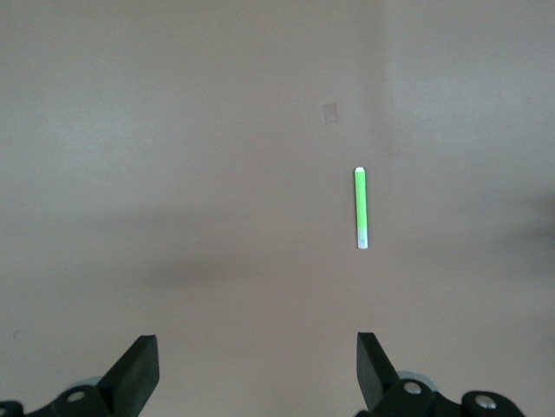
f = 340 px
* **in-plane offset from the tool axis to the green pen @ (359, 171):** 0.136 metres right, 0.094 metres up
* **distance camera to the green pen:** 0.536 metres
